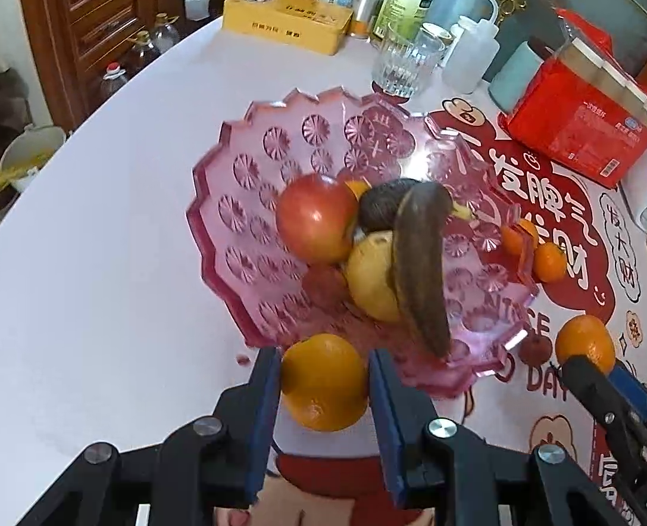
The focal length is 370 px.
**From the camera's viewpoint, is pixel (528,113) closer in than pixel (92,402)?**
No.

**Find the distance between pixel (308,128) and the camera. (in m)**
0.315 m.

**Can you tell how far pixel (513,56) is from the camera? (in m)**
0.477 m.

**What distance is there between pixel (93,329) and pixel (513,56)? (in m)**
0.671 m.

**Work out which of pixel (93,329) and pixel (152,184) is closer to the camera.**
Pixel (93,329).

